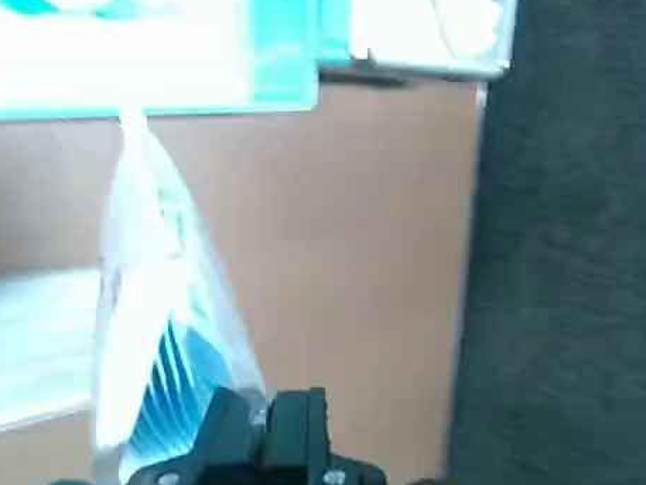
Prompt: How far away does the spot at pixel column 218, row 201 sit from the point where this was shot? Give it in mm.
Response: 620

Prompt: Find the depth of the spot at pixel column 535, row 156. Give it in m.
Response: 0.855

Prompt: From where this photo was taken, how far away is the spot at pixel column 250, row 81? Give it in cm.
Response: 59.8

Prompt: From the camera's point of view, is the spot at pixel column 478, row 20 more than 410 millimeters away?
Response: yes

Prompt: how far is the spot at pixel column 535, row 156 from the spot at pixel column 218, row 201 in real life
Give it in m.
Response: 0.512

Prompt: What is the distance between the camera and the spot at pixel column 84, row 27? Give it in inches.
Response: 19.1

